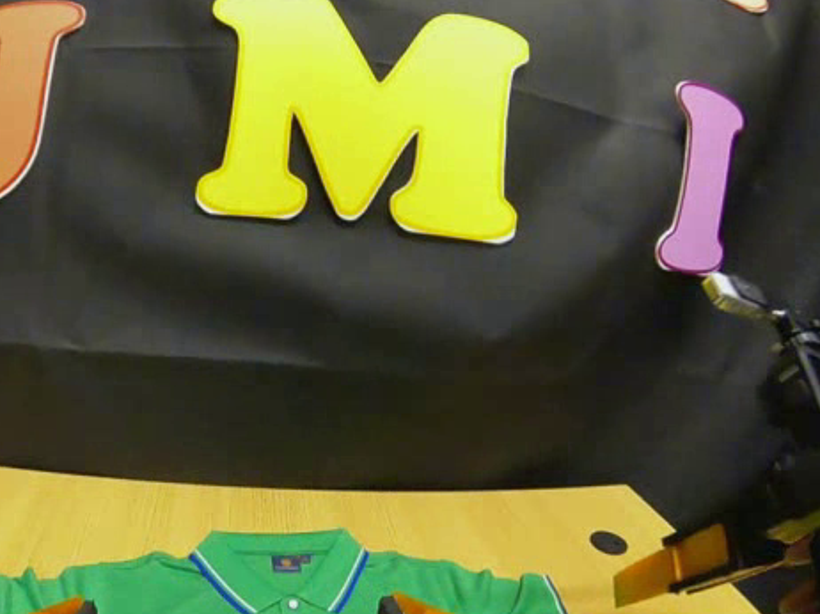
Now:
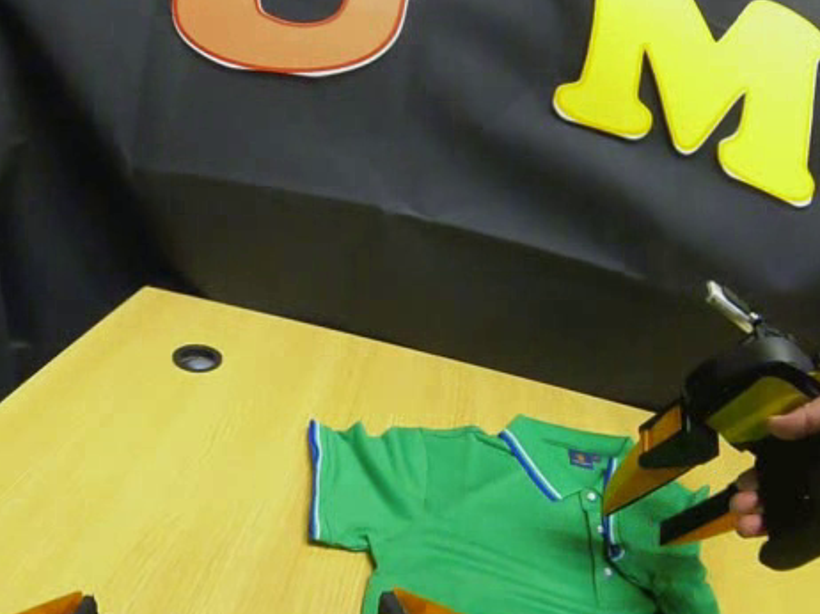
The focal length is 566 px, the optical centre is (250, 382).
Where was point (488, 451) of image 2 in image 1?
[174, 576]
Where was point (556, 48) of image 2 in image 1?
[198, 135]
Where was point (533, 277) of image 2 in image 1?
[206, 385]
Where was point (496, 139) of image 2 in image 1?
[142, 251]
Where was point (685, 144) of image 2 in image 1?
[350, 209]
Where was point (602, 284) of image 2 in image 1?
[283, 378]
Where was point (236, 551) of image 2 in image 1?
out of view
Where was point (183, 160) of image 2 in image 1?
out of view
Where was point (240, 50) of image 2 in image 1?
out of view
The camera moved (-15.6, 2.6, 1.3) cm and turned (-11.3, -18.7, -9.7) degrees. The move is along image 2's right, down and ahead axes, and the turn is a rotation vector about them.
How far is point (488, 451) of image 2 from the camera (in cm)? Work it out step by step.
Match in image 1: (174, 576)
Lens distortion: too large to triangulate
Estimated depth ≈ 50.1 cm
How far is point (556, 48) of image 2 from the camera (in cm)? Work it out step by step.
Match in image 1: (198, 135)
Lens distortion: too large to triangulate
Estimated depth ≈ 42.7 cm
